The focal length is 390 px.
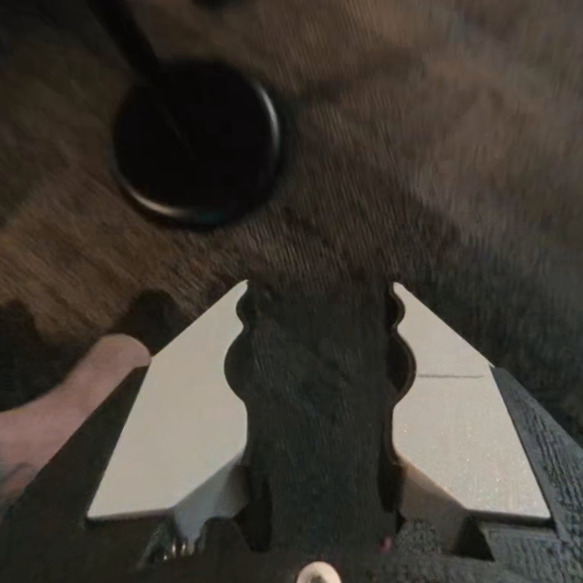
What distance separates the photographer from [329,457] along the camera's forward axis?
48.0 centimetres

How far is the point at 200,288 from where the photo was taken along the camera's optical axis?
0.54 metres

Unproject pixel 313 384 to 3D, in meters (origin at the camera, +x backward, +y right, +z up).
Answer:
(-0.499, 0.032, -0.125)

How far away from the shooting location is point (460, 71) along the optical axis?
0.56 meters

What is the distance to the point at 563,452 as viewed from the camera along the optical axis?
0.07 meters

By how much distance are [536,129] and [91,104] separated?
2.095ft

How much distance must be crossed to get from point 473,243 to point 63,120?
613 millimetres

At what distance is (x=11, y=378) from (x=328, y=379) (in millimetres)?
432

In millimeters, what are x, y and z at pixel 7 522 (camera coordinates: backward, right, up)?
(-63, -45, -37)

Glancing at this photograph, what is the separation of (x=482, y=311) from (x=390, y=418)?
0.48 metres

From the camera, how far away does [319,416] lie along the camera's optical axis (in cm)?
49.1

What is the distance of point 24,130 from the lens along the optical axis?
61.7 cm

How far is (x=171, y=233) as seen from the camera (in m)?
0.56

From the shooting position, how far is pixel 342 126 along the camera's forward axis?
563mm

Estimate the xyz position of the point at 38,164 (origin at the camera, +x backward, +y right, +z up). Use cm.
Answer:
(-60.4, -35.9, 17.8)

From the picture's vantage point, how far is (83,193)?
589 millimetres
